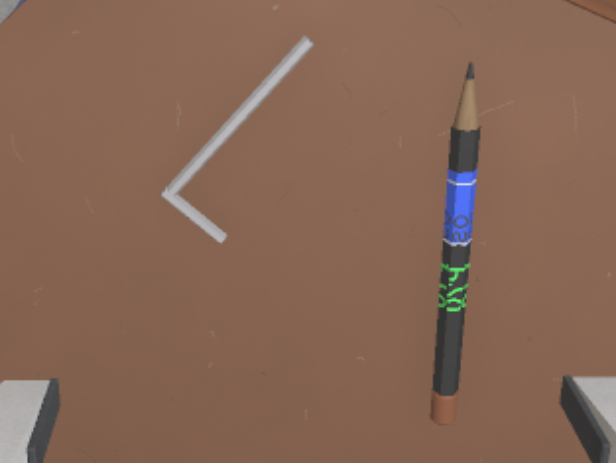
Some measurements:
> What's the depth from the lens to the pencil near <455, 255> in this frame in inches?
13.6 in.
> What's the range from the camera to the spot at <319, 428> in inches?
15.0 in.
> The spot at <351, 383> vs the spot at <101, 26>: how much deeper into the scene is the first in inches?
2.1 in.
